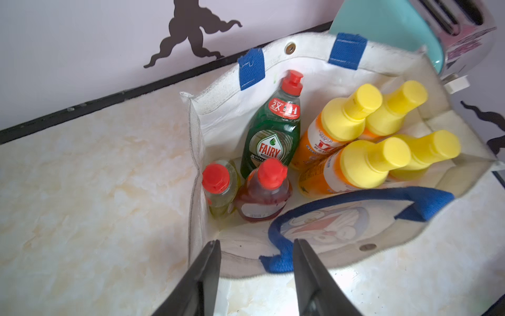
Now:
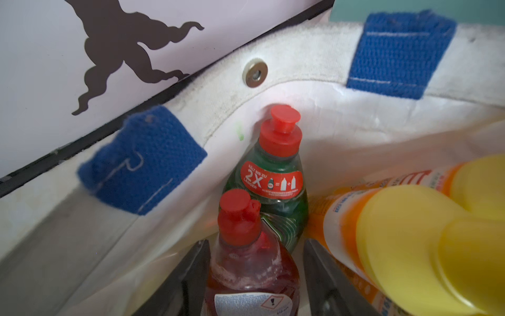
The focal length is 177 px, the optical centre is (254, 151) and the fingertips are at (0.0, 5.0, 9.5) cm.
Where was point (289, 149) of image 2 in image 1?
[296, 90]
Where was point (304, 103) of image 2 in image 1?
[308, 70]
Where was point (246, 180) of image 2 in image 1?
[271, 107]
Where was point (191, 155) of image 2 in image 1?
[261, 71]
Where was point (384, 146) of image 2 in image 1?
[342, 96]
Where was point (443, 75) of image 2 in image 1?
[364, 60]
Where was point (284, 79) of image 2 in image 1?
[301, 55]
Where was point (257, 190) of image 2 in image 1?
[276, 112]
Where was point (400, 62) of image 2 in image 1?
[349, 53]
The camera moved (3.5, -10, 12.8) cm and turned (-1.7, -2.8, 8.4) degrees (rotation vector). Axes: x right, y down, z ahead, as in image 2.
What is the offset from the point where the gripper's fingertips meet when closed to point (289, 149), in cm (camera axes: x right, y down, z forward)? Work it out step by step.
In image 1: (296, 90)
Lens distortion: small, but non-square pixels can throw off triangulation
Depth ≈ 12.4 cm
Right of the camera = (x - centre x) × depth / focal length = (289 - 254) × 12.4 / 177 = 2.5 cm
Down from the camera = (y - centre y) × depth / focal length = (149 - 151) × 12.4 / 177 = -0.1 cm
From the fingertips = (right, down, depth) - fingertips = (2.5, -0.1, 12.4) - (0.0, 5.0, 9.5) = (2.5, -5.1, 2.9) cm
Would closing now pinch that exact spot? no
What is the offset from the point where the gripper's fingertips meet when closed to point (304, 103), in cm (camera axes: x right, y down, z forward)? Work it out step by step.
In image 1: (308, 70)
Lens distortion: small, but non-square pixels can throw off triangulation
Depth ≈ 12.5 cm
Right of the camera ≈ 3.6 cm
Down from the camera ≈ -3.2 cm
From the fingertips = (right, down, depth) - fingertips = (3.6, -3.2, 12.5) - (0.0, 5.0, 9.5) = (3.6, -8.2, 3.0) cm
Would closing now pinch that exact spot? no
